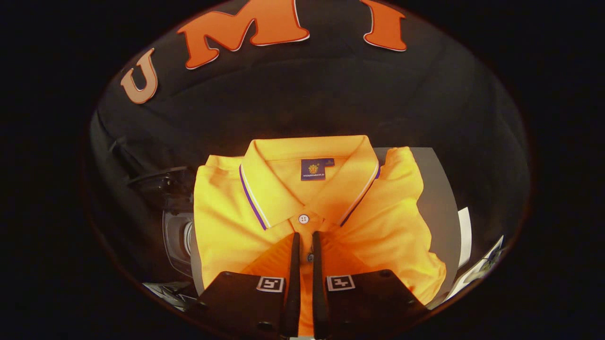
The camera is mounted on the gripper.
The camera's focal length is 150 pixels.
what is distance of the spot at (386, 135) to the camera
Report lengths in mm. 672
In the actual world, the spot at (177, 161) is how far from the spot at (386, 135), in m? 1.313
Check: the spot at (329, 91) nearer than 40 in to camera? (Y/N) Y.
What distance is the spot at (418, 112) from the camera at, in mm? 507
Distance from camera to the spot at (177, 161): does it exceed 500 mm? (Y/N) Y.
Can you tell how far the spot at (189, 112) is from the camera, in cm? 45.4
